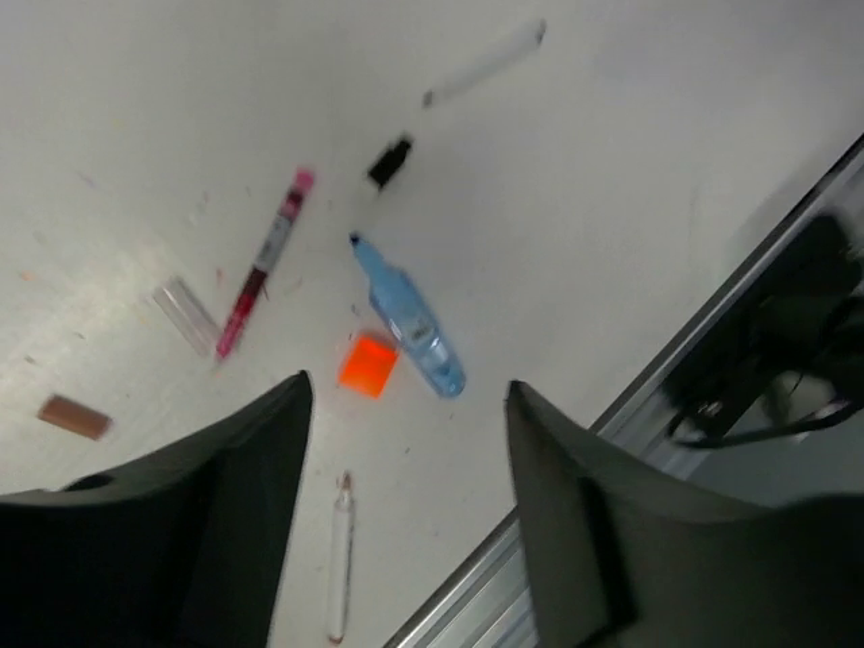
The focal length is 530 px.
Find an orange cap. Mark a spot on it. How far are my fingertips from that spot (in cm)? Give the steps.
Where the fingertips would meet: pixel (409, 390), depth: about 14.9 cm
Orange cap: pixel (367, 366), depth: about 31.4 cm
Forward = object depth - fingertip depth = 31.4 - 14.9 = 16.5 cm
Right of the fingertips: about -3.1 cm
Down from the fingertips: about 0.5 cm
Straight-line distance = sqrt(forward^2 + right^2 + down^2) = sqrt(16.5^2 + (-3.1)^2 + 0.5^2) = 16.8 cm
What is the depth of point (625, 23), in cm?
34.1
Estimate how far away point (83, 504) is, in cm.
6.0
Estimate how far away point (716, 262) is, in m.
0.392
